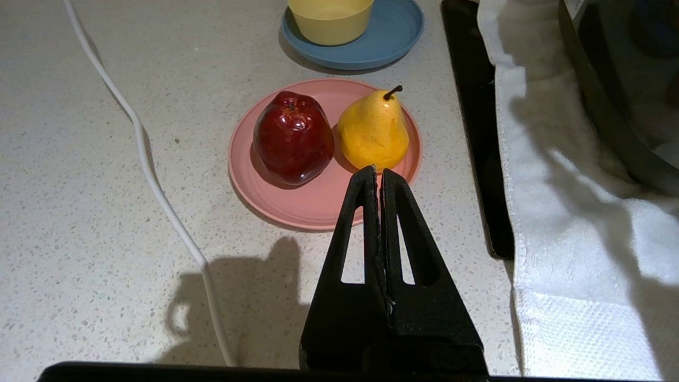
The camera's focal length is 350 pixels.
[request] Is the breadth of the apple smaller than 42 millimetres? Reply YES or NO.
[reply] NO.
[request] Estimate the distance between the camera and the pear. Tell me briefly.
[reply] 316 millimetres, roughly.
